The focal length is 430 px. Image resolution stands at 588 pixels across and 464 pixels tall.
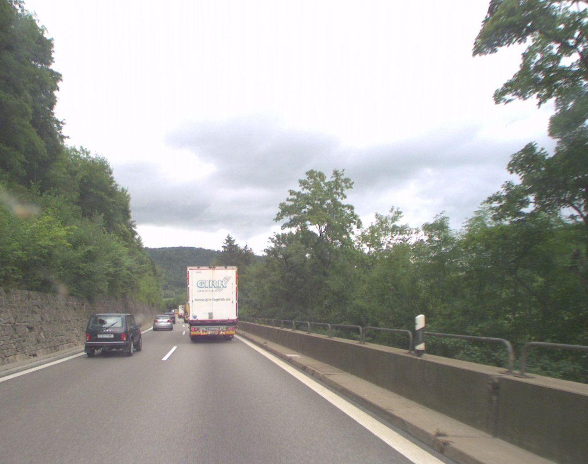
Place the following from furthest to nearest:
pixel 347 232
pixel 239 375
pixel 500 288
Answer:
pixel 347 232 > pixel 500 288 > pixel 239 375

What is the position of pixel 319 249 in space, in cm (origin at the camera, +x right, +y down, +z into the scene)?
(152, 137, 3236)

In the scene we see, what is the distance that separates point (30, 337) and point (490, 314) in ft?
54.6

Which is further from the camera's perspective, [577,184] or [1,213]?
[1,213]

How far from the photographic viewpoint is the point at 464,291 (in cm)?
1686

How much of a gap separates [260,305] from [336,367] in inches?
1852

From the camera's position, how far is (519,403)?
4828mm

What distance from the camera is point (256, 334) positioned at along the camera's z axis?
26.9m

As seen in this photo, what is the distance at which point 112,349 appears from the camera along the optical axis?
13382mm

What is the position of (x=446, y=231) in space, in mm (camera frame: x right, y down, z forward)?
(5042, 128, 16516)

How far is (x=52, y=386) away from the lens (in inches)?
319

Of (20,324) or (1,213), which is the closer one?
(20,324)

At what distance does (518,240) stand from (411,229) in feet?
86.4

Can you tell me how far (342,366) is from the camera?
10.5 m

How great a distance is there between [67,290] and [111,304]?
1012 centimetres

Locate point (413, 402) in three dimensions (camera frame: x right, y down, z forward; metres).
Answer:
(1.84, 2.66, 6.95)

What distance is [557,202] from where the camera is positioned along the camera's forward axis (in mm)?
11771

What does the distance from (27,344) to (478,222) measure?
1632cm

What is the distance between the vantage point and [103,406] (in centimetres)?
645

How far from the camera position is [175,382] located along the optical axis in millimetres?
9097

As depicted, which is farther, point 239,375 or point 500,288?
point 500,288

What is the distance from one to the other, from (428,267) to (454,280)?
5.76ft

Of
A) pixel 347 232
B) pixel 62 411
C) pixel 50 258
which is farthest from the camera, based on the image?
pixel 347 232
